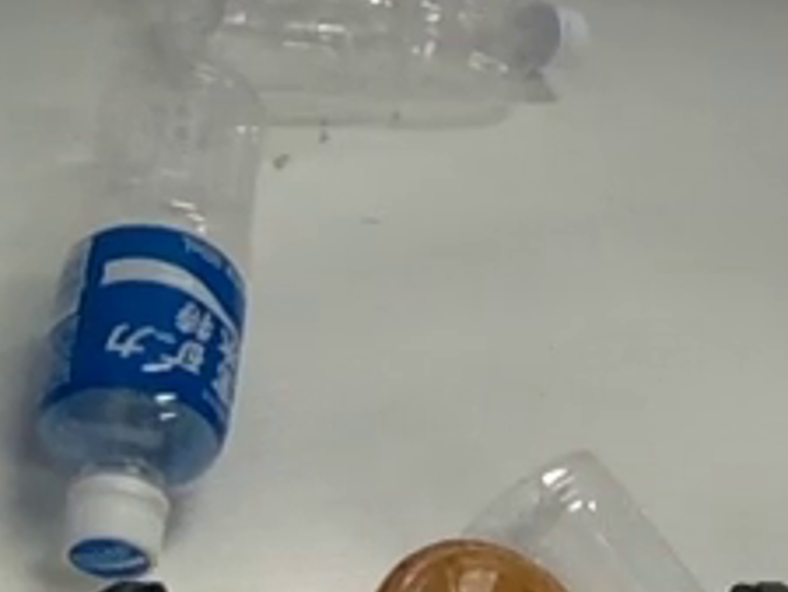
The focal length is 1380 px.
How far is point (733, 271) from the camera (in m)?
0.69
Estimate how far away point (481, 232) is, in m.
0.62
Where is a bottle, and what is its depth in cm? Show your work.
Pixel: (148, 320)
Edges: (54, 306), (241, 334)
Span in the image = sqrt((241 - 54)^2 + (334 - 306)^2) = 189 px
Real span: about 6.1 cm
Distance from the camera = focal length * real span / span in the image = 1380 * 6.1 / 189 = 44.5 cm
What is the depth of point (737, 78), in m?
0.80
